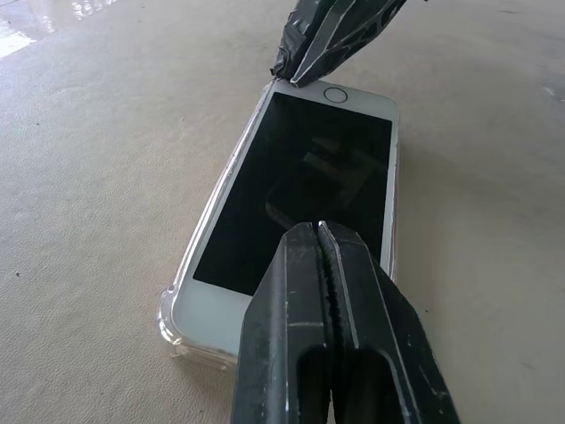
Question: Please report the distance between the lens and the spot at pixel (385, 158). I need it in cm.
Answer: ~13.6 cm.

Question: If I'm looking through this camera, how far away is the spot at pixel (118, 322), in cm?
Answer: ~9.4 cm.

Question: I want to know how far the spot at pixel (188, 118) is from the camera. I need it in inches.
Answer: ~5.8 in.

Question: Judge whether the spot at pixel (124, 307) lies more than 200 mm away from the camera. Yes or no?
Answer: No.

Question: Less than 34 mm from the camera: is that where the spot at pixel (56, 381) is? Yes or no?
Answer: No.

